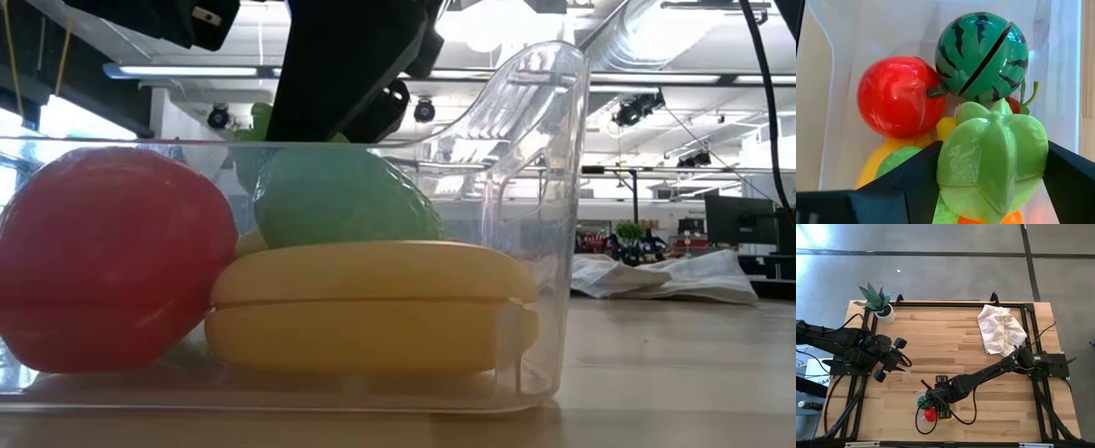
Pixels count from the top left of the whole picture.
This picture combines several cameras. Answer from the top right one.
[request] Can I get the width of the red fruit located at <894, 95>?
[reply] roughly 5.9cm
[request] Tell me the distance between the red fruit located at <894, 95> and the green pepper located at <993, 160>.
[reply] It comes to 8.3cm.
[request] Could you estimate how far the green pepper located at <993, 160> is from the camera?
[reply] Depth: 8.2cm.
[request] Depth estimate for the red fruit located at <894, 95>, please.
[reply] That's 13.3cm.
